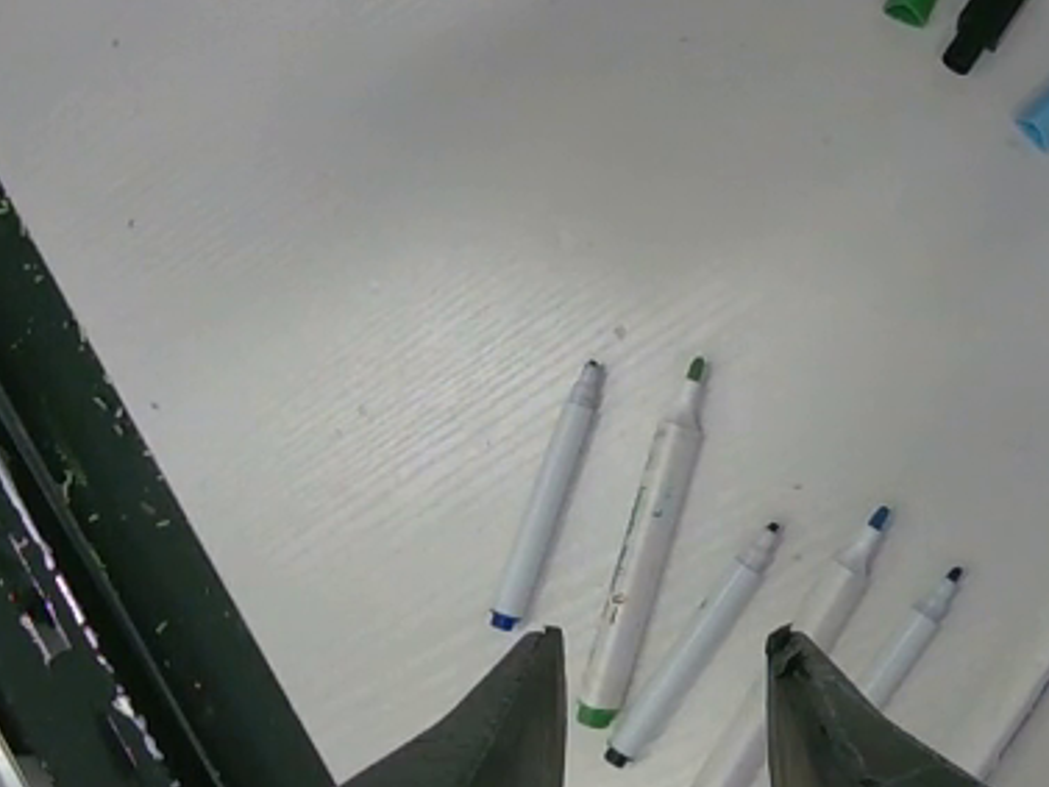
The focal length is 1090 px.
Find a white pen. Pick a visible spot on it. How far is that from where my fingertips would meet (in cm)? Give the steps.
Where the fingertips would meet: pixel (665, 646), depth ≈ 14.9 cm
White pen: pixel (674, 449), depth ≈ 31.4 cm
Ahead = object depth - fingertip depth = 31.4 - 14.9 = 16.5 cm
Right of the fingertips ≈ 0.1 cm
Down from the fingertips ≈ -3.8 cm
Total distance = √(ahead² + right² + down²) = √(16.5² + 0.1² + (-3.8)²) = 16.9 cm
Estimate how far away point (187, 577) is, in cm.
36.0
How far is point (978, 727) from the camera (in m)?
0.307
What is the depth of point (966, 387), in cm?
30.7
